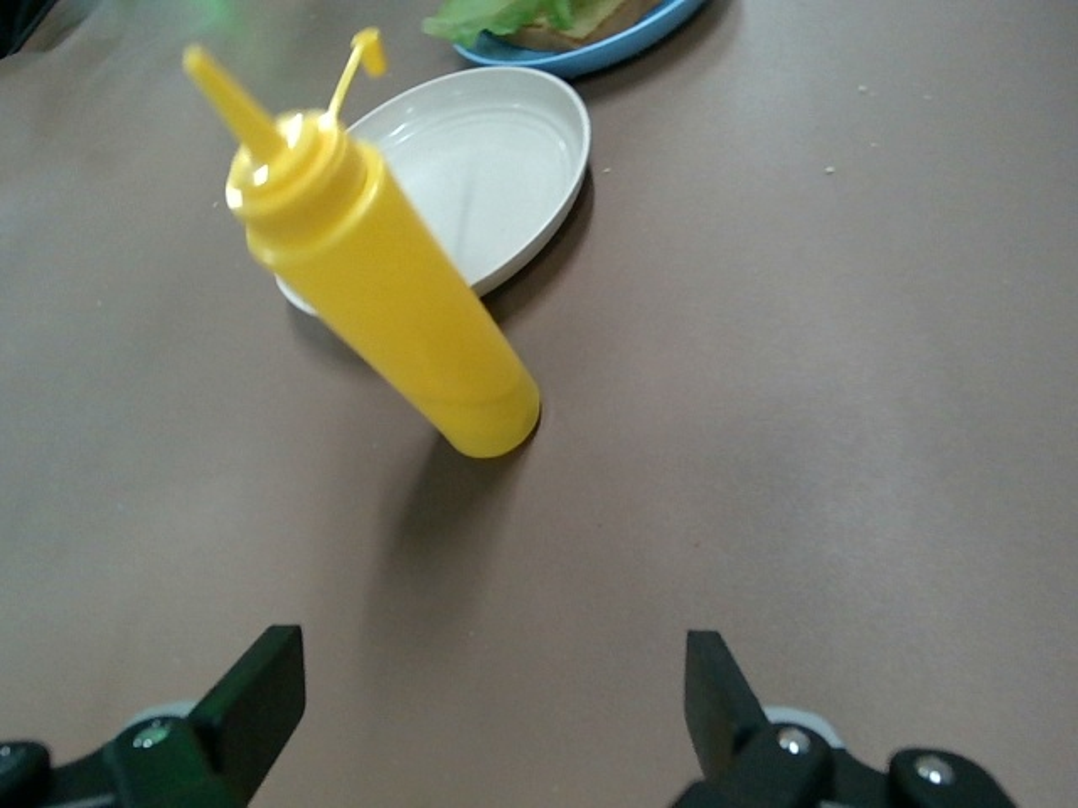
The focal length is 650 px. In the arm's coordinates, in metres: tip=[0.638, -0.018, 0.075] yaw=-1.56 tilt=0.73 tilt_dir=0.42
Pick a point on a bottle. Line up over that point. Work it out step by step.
Bottle: pixel (334, 228)
Going straight down, the gripper lands at: (583, 683)
Gap right in the image ≈ -0.027 m
Gap up in the image ≈ 0.102 m
Image right, in the arm's axes = (cos(yaw), sin(yaw)) = (cos(-1.56), sin(-1.56)) = (0.011, -1.000)
Image up, in the arm's axes = (-sin(yaw), cos(yaw)) = (1.000, 0.011)
Move = gap right × image right + gap up × image up = -0.027 × (0.011, -1.000) + 0.102 × (1.000, 0.011) = (0.102, 0.028) m
New position = tip + move = (0.638, -0.018) + (0.102, 0.028) = (0.740, 0.010) m
Distance to move = √(0.102² + 0.028²) = 0.106 m
Lined up before the move (within 0.02 m)? 0.106 ≥ 0.02, so no
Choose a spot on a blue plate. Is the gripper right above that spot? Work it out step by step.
Blue plate: pixel (615, 54)
Going straight down, the gripper lands at: (583, 683)
Gap right in the image ≈ 0.041 m
Gap up in the image ≈ 0.341 m
Image right, in the arm's axes = (cos(yaw), sin(yaw)) = (cos(-1.56), sin(-1.56)) = (0.011, -1.000)
Image up, in the arm's axes = (-sin(yaw), cos(yaw)) = (1.000, 0.011)
Move = gap right × image right + gap up × image up = 0.041 × (0.011, -1.000) + 0.341 × (1.000, 0.011) = (0.341, -0.037) m
New position = tip + move = (0.638, -0.018) + (0.341, -0.037) = (0.979, -0.055) m
Distance to move = √(0.341² + (-0.037)²) = 0.343 m
Lined up (within 0.02 m)? 0.343 ≥ 0.02, so no
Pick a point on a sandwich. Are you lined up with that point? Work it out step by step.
Sandwich: pixel (560, 26)
Going straight down, the gripper lands at: (583, 683)
Gap right in the image ≈ 0.010 m, after correcting for the viewing angle (in raw pixels, the point is left of the landing spot)
Gap up in the image ≈ 0.380 m
Image right, in the arm's axes = (cos(yaw), sin(yaw)) = (cos(-1.56), sin(-1.56)) = (0.011, -1.000)
Image up, in the arm's axes = (-sin(yaw), cos(yaw)) = (1.000, 0.011)
Move = gap right × image right + gap up × image up = 0.010 × (0.011, -1.000) + 0.380 × (1.000, 0.011) = (0.380, -0.006) m
New position = tip + move = (0.638, -0.018) + (0.380, -0.006) = (1.018, -0.024) m
Distance to move = √(0.380² + (-0.006)²) = 0.380 m
Lined up (within 0.02 m)? 0.380 ≥ 0.02, so no
